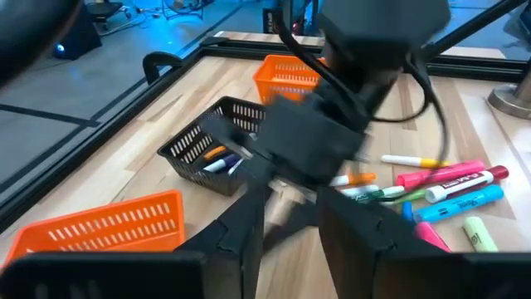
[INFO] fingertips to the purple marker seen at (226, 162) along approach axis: 25.5 centimeters.
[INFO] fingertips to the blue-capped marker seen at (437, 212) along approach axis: 16.2 centimeters.
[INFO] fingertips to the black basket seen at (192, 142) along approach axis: 27.4 centimeters.
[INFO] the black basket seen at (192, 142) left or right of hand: Left.
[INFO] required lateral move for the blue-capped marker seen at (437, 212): Right.
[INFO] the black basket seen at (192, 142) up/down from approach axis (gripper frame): 6.5 centimeters down.
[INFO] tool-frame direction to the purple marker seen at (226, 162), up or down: Down.
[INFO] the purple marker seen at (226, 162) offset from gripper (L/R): 6.9 centimeters to the left.
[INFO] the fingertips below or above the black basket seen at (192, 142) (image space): Below.
